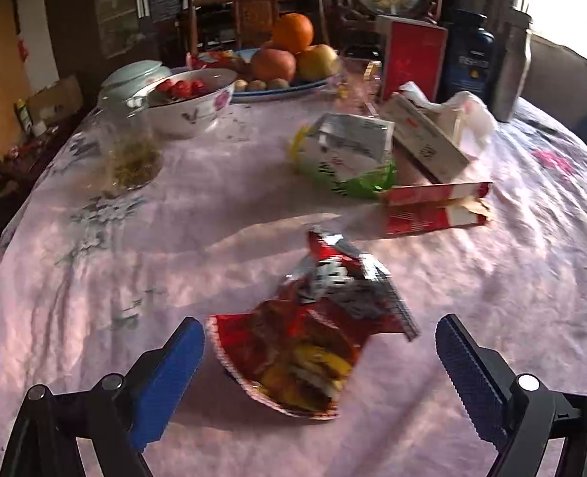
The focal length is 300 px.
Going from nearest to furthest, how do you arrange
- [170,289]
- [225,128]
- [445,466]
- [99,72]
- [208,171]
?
[445,466] → [170,289] → [208,171] → [225,128] → [99,72]

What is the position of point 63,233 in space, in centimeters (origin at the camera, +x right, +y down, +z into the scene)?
(-24.1, -0.4, 24.8)

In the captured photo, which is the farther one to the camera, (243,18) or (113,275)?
(243,18)

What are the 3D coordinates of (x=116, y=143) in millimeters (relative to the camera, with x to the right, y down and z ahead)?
(-181, -95, 259)

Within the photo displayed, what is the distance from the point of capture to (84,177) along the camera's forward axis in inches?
12.22

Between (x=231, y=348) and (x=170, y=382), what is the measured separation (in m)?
0.07

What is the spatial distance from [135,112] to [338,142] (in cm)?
20.0

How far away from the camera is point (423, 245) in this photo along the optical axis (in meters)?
0.23

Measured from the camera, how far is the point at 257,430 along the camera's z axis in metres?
0.14

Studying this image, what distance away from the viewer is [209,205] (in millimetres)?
267

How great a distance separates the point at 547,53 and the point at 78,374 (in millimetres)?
1694

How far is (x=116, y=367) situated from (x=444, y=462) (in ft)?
0.68

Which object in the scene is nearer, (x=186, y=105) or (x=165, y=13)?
(x=186, y=105)

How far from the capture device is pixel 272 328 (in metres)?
0.15

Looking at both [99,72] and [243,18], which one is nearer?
[243,18]

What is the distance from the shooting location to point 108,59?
1556 millimetres

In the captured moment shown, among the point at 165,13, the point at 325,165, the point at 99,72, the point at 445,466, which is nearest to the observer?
the point at 445,466

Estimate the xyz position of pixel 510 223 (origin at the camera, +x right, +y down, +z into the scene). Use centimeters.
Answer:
(21.1, -1.5, 24.0)

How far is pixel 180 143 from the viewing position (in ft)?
1.15

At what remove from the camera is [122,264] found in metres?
0.22

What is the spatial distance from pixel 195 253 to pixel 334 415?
155 mm

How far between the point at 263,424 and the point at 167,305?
10.4cm

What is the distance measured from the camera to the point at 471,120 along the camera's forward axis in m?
0.28
